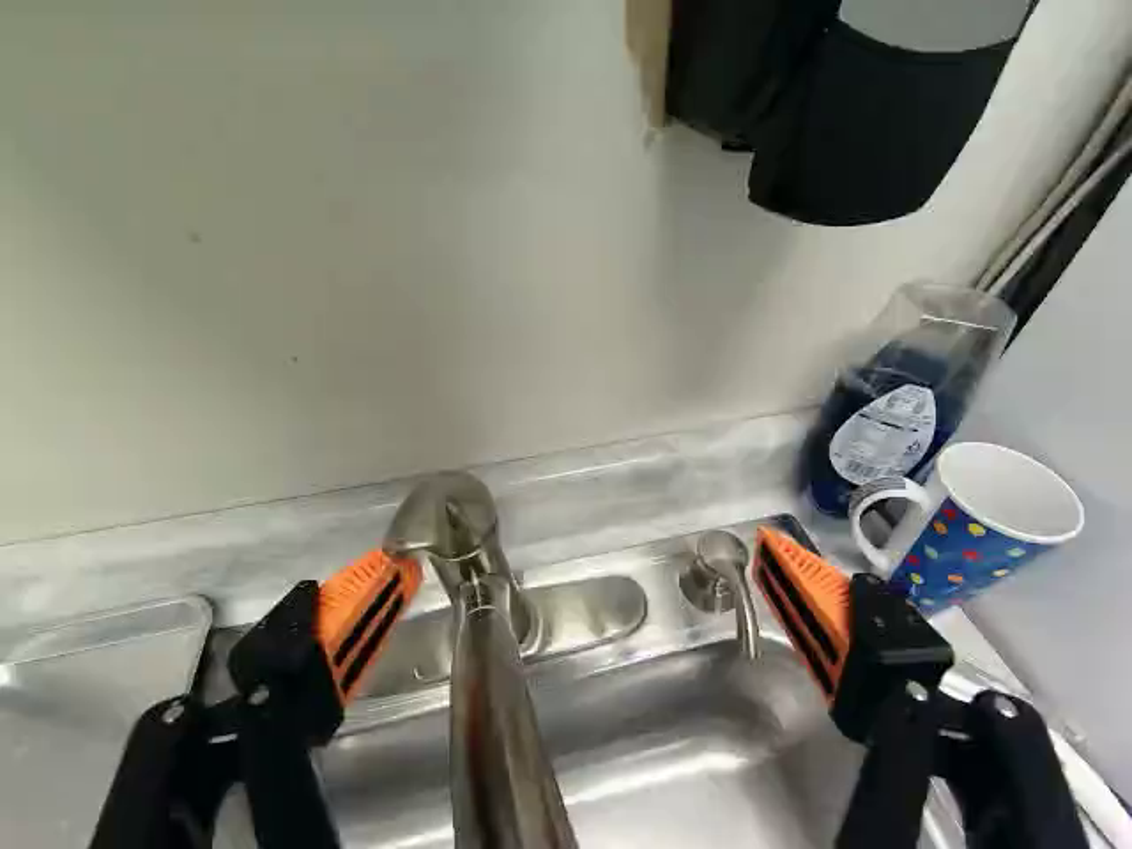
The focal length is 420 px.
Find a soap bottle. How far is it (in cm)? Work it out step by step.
Position in the image: (897, 402)
Edge pixels: (829, 513), (964, 289)
Span in pixels = sqrt((964 - 829)^2 + (513 - 289)^2) = 262 px
Real span: about 21.3 cm
Depth = focal length * real span / span in pixels = 420 * 21.3 / 262 = 34.1 cm
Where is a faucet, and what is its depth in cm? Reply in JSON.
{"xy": [508, 805], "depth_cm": 12.9}
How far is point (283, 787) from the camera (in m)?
0.084
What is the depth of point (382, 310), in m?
0.260
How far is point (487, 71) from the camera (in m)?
0.193
